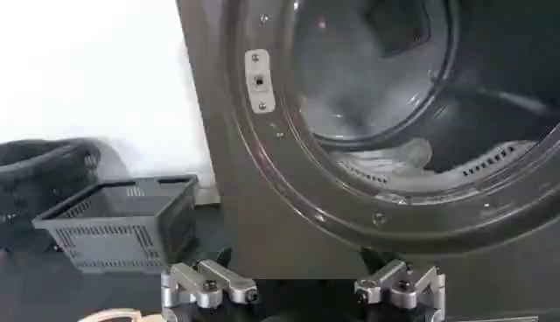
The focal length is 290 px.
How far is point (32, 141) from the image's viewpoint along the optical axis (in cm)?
78.9

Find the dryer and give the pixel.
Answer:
[219, 176]

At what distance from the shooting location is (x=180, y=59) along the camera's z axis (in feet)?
2.32
